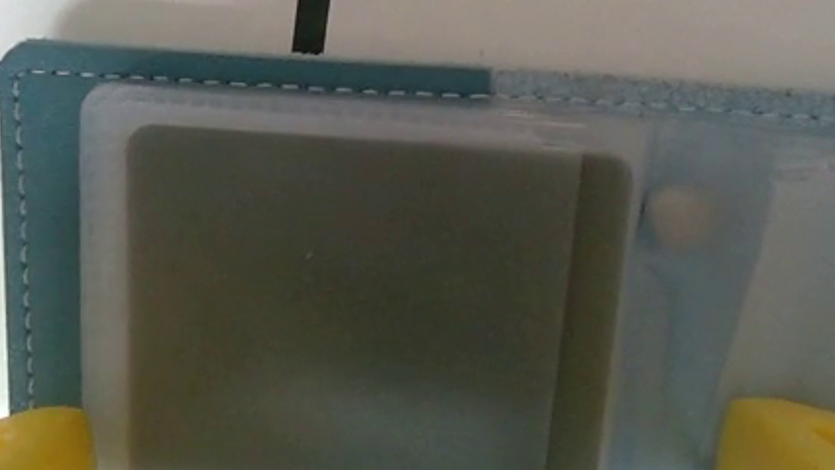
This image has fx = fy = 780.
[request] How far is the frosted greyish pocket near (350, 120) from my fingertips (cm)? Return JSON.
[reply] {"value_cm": 4.0}
